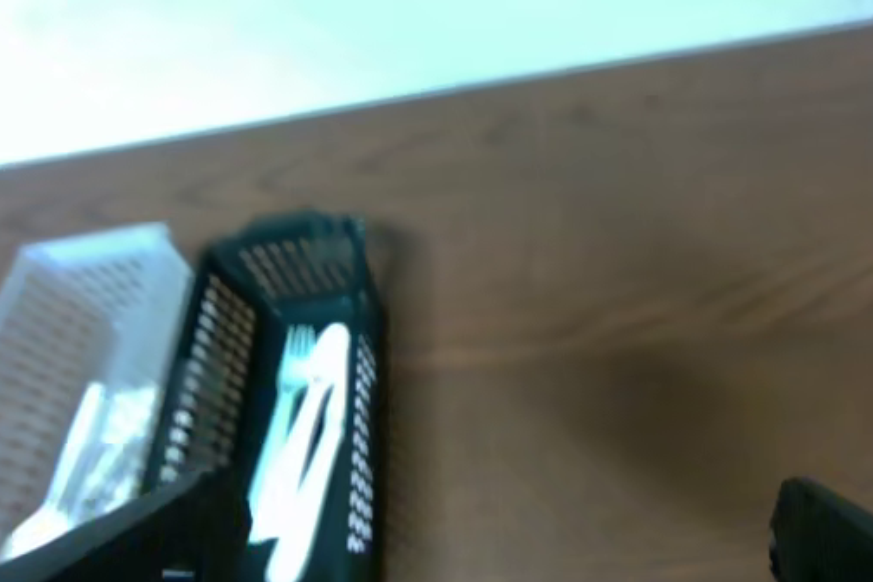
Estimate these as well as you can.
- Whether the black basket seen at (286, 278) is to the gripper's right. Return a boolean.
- false
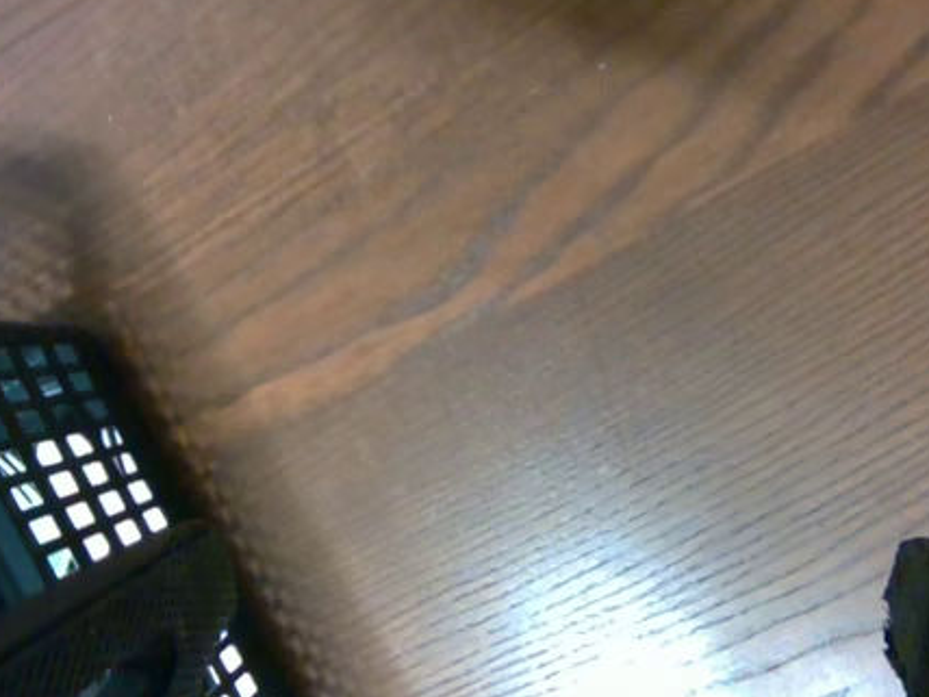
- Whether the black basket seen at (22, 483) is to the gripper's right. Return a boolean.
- false
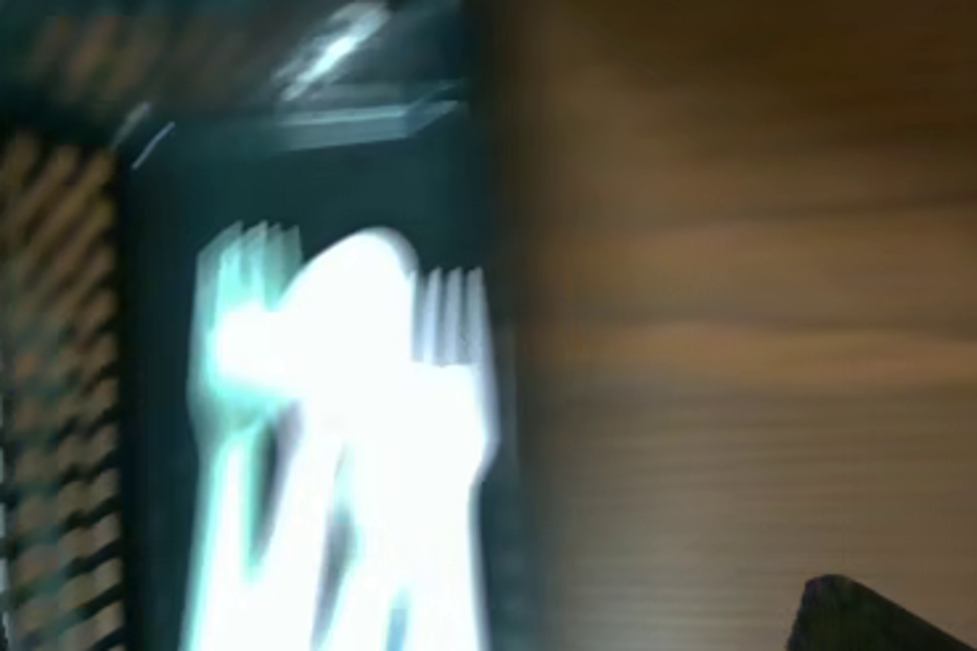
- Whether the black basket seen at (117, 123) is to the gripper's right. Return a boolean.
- false
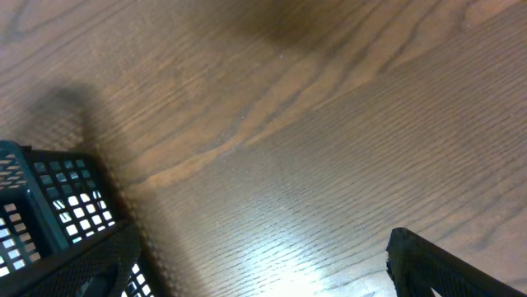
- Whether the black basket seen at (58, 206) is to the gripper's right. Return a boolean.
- false
